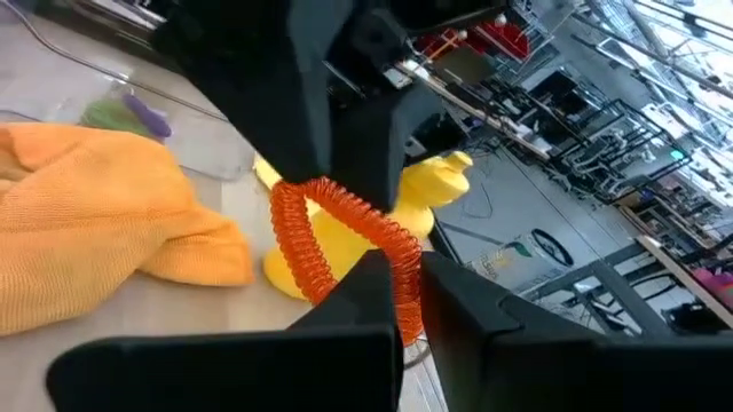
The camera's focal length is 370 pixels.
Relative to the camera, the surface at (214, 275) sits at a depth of 0.308 metres.
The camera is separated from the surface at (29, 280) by 0.213 metres.
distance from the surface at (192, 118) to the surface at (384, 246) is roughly 0.399 metres
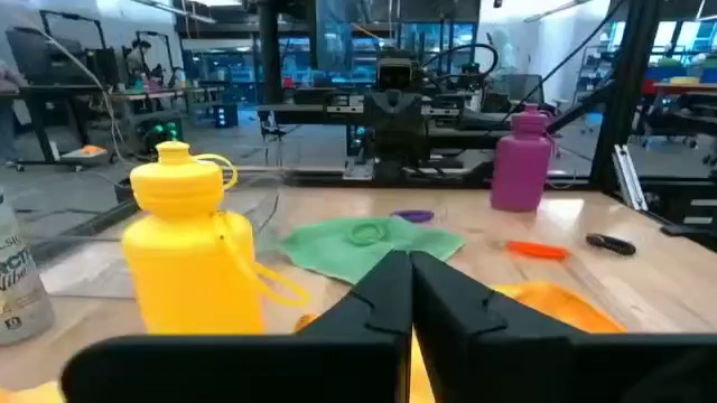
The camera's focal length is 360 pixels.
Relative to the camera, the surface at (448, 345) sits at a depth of 0.069 metres.
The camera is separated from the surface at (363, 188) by 0.684 metres.
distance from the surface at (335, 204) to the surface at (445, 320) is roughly 0.537 metres
